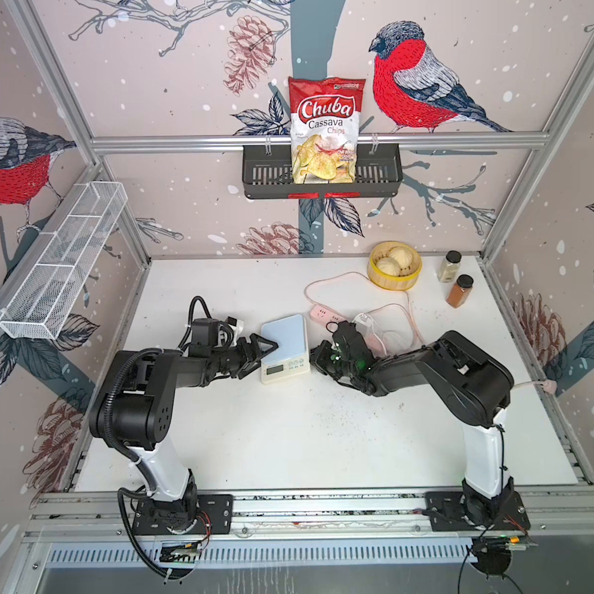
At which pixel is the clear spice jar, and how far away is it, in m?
(447, 273), 1.123 m
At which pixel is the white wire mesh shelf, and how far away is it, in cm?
(51, 286), 74.5 cm
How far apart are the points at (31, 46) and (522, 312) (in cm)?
141.4
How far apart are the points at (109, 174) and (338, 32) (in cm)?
70.1
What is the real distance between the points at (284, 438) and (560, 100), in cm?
105.5
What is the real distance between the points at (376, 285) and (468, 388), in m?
0.621
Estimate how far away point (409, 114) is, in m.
0.934
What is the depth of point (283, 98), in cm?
89.8
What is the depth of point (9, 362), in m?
0.710
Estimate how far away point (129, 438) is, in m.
0.485
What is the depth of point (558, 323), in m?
0.952
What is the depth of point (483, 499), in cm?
64.0
